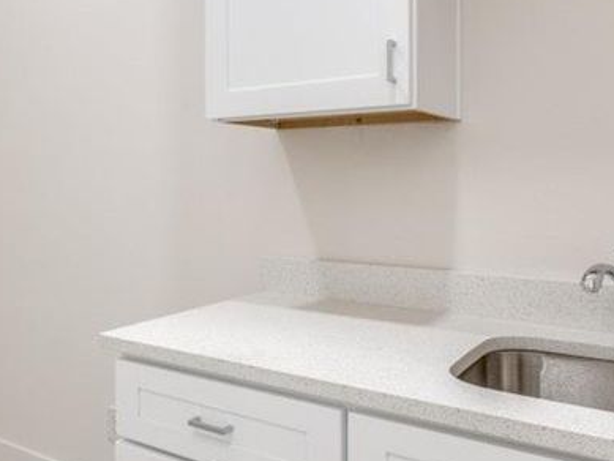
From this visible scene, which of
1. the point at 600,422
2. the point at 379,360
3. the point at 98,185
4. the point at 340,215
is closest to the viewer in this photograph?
the point at 600,422

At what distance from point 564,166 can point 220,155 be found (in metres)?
0.95

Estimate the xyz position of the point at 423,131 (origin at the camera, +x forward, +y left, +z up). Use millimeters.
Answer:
(1698, -283, 247)

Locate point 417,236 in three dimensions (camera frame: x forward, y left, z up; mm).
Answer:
(1732, -269, -9)

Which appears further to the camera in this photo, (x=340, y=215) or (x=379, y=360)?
(x=340, y=215)

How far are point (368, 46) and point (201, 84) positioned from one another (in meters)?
0.78

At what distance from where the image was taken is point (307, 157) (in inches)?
73.4

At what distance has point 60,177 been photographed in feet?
7.72

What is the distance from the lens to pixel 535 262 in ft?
5.22

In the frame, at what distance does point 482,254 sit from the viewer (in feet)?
5.43

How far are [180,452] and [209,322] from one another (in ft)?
0.93

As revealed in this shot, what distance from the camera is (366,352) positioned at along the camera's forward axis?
1.32 metres

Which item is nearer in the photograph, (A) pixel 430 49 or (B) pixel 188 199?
(A) pixel 430 49

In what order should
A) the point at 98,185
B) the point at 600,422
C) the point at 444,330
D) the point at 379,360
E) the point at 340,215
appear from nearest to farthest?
the point at 600,422 → the point at 379,360 → the point at 444,330 → the point at 340,215 → the point at 98,185

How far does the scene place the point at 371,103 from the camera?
1.39 m

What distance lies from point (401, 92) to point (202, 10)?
0.90 meters

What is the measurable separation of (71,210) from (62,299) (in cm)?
32

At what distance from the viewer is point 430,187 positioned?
1.71 m

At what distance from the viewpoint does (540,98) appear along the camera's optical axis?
1555 mm

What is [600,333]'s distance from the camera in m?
1.49

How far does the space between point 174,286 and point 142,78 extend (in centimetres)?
68

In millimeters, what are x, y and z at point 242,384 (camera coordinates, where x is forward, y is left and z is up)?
(1270, 123, -278)

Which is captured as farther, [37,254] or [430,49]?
[37,254]
